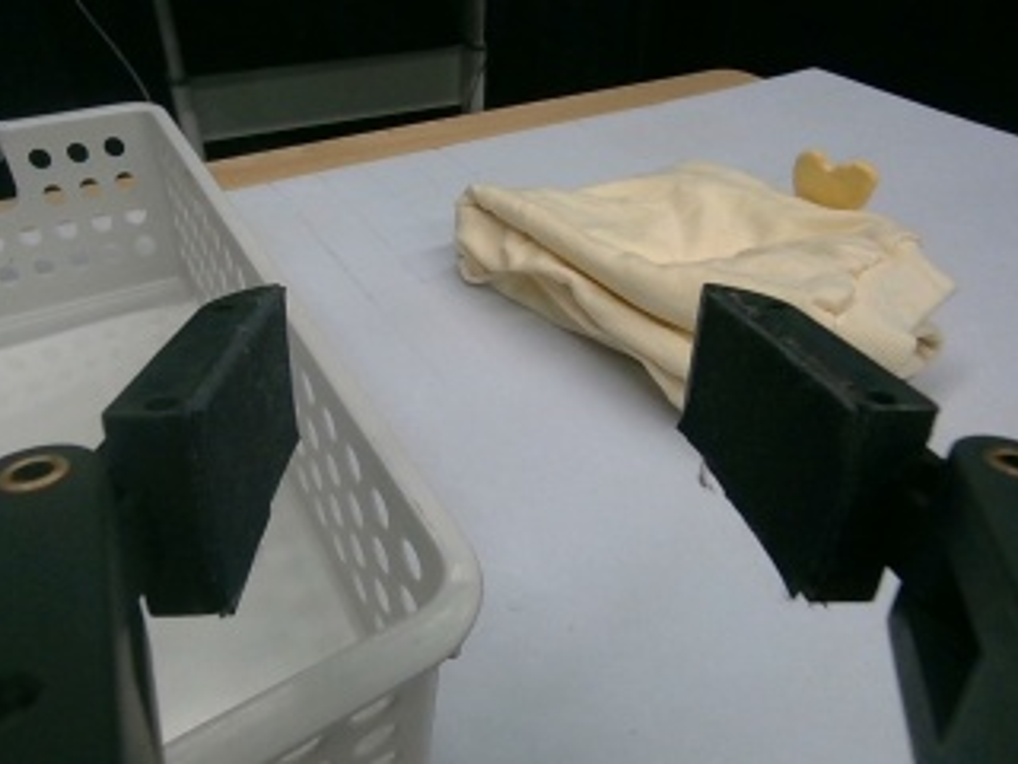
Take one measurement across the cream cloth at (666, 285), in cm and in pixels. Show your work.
Physical span ≈ 17.3 cm
Opposite edges: (517, 301), (925, 260)
Span in the image = √((925 - 517)² + (301 - 260)²) = 410 px
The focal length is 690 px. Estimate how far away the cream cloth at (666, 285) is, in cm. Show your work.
Distance = focal length × physical span / span in the image = 690 × 17.3 / 410 = 29.1 cm
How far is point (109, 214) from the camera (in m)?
0.312
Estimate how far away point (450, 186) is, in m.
0.434
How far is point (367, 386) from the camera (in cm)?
28.2
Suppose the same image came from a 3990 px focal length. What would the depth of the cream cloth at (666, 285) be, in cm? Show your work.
Distance = focal length × physical span / span in the image = 3990 × 17.3 / 410 = 168.4 cm
